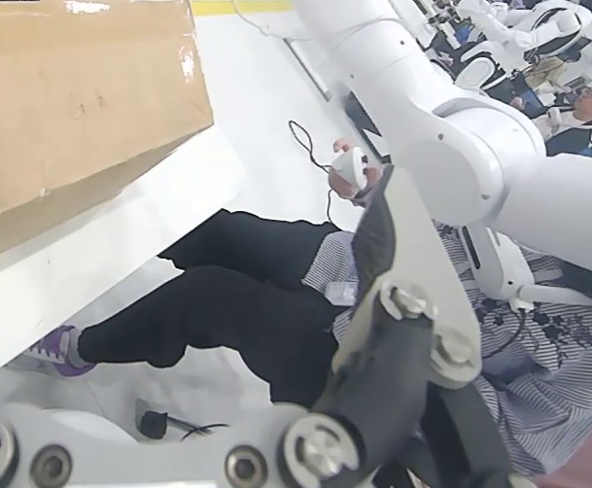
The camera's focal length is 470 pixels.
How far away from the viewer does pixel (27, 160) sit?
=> 240 mm.
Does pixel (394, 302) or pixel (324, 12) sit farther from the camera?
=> Pixel (324, 12).
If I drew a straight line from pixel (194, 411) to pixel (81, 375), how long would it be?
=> 399 mm.
